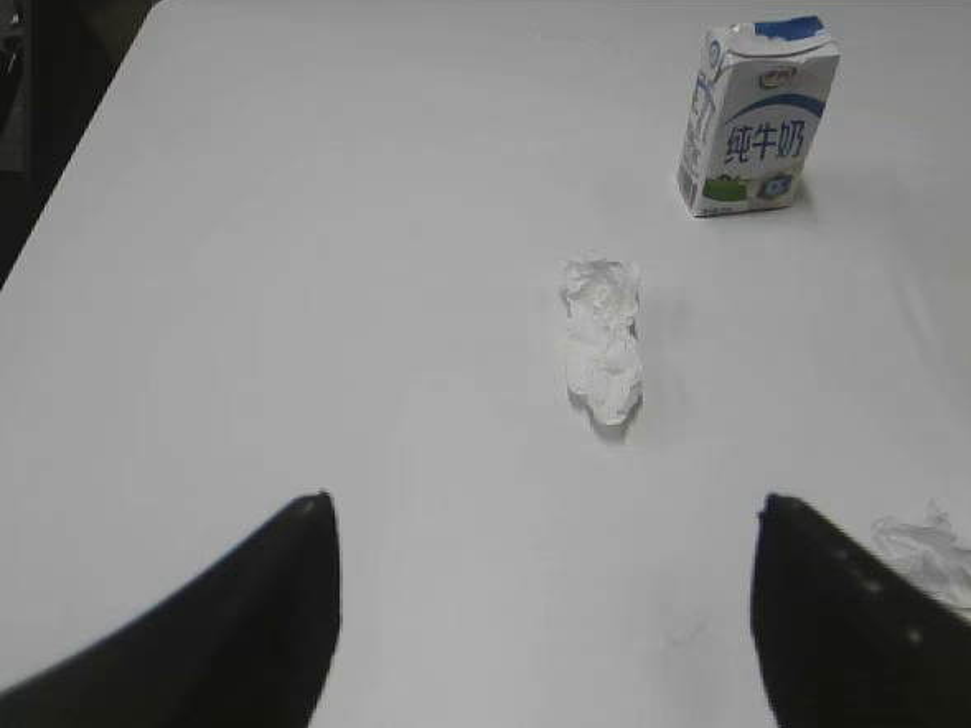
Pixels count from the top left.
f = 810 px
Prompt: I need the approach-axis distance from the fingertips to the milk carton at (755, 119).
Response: 360 mm

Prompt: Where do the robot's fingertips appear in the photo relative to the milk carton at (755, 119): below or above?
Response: Below

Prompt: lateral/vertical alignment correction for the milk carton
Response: Right by 120 mm, up by 25 mm

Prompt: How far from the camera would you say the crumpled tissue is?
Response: 411 mm

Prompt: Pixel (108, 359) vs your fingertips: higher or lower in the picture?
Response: Higher

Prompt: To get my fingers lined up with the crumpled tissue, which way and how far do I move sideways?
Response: Right by 32 mm

